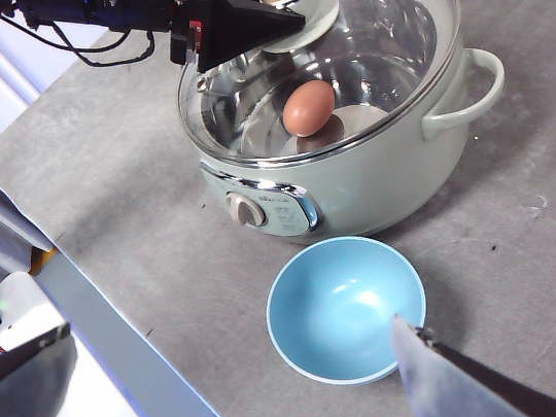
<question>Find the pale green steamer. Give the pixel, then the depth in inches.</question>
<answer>(371, 196), 14 in</answer>
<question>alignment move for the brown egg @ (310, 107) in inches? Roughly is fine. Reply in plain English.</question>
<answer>Shift 3 in right and 1 in up.</answer>
